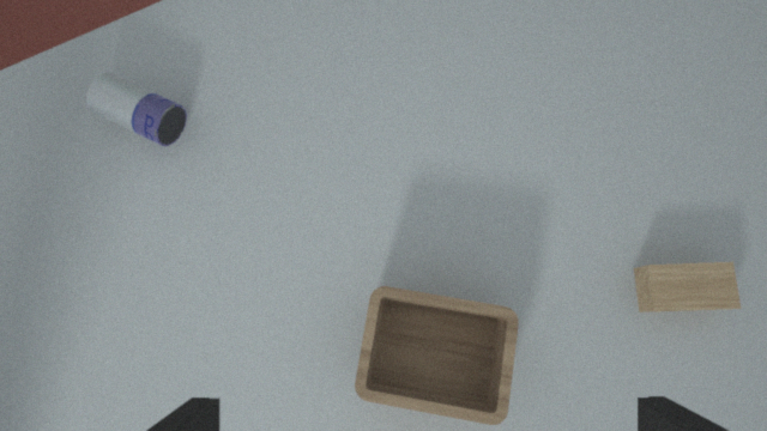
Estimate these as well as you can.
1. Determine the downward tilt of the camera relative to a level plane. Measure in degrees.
78
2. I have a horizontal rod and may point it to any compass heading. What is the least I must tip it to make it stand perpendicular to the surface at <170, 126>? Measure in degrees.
0
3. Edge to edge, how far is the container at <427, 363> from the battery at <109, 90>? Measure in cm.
19.1
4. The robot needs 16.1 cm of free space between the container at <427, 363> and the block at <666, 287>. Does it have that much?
no
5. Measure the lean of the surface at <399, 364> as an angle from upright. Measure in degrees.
90
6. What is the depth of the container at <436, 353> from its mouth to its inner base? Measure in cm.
3.8
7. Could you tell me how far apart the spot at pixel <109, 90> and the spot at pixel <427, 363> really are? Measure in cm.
29.4
